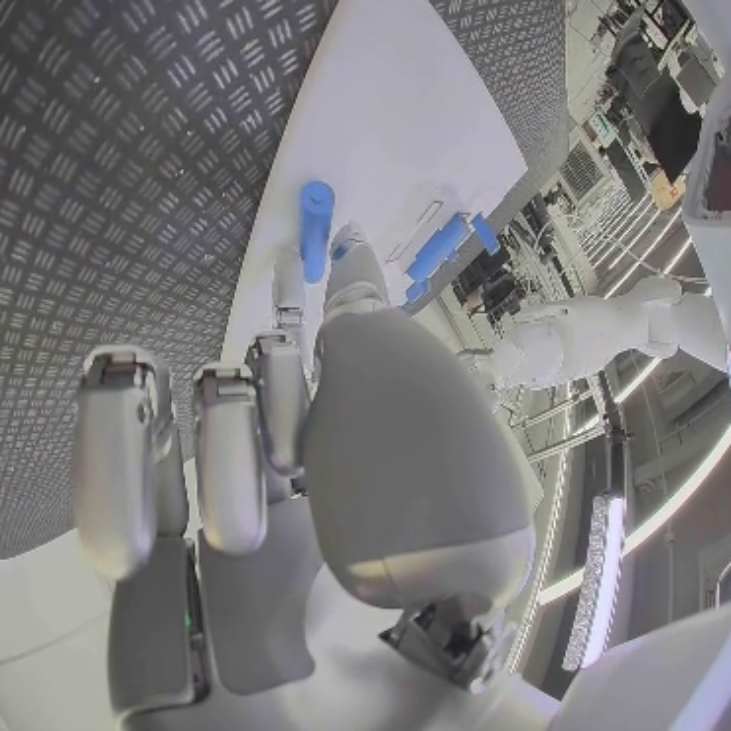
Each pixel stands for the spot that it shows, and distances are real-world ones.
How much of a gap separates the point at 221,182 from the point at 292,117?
31mm

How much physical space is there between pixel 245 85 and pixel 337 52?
0.100ft

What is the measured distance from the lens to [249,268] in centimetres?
12.1

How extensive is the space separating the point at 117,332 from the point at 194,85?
9.4 cm

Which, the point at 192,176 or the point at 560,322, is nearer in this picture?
the point at 192,176

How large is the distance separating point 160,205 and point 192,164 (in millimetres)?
16

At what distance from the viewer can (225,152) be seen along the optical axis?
0.066 metres

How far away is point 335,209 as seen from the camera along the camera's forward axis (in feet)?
0.411

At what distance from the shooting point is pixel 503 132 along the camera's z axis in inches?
6.63

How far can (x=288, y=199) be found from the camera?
0.100 metres

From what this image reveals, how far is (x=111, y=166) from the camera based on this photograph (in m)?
0.041

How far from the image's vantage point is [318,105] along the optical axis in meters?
0.072

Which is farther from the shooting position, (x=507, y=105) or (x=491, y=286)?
(x=491, y=286)

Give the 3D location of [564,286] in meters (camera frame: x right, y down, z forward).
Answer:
(0.652, -0.187, 0.719)

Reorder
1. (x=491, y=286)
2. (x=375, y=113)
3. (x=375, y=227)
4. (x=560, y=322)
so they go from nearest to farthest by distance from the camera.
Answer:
(x=375, y=113), (x=375, y=227), (x=560, y=322), (x=491, y=286)

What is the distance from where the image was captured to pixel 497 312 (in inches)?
71.86

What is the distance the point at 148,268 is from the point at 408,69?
121 millimetres

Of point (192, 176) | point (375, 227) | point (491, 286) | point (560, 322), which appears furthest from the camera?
point (491, 286)

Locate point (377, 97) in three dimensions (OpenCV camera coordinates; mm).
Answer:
(7, -83, 82)

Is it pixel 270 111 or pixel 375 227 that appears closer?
pixel 270 111

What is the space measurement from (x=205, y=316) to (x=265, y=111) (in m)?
0.097

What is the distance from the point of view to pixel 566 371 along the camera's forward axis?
14.47 inches

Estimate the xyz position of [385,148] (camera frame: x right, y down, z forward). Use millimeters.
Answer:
(11, -81, 109)
